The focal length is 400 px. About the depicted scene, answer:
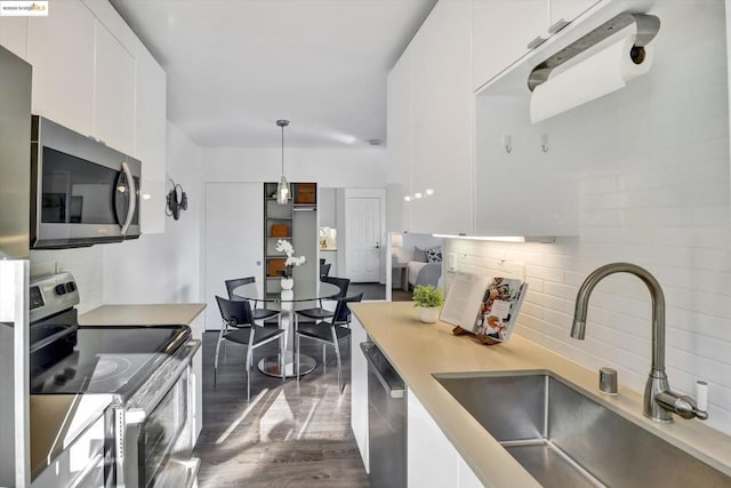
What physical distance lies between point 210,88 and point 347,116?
1.23m

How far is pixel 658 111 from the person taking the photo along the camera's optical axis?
1.09 meters

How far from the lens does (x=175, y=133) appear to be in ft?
13.6

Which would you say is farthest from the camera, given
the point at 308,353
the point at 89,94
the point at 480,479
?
the point at 308,353

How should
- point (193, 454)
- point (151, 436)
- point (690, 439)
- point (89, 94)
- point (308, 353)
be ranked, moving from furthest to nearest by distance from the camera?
point (308, 353) > point (193, 454) > point (89, 94) > point (151, 436) > point (690, 439)

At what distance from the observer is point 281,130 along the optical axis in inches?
169

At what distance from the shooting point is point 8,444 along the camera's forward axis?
28.0 inches

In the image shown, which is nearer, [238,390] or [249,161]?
[238,390]

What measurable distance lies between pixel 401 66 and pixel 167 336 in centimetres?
188

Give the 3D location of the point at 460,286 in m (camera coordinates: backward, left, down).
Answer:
(-1.90, -0.45, 0.20)

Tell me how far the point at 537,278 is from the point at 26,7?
1.88 meters

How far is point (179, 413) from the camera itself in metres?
1.78

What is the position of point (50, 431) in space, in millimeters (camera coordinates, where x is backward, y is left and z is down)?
(-968, 764, 455)

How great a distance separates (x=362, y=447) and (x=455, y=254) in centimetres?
120

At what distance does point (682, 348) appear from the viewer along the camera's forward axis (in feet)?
3.33

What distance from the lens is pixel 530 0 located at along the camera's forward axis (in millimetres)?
1094

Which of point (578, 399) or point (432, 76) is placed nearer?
point (578, 399)

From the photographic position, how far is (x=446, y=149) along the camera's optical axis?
1675 millimetres

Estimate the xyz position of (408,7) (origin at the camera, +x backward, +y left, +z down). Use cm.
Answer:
(-190, -20, -113)

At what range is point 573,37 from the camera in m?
1.01

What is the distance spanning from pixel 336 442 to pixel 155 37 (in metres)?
2.60

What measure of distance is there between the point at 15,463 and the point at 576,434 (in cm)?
138

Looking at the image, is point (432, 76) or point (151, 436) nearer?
point (151, 436)
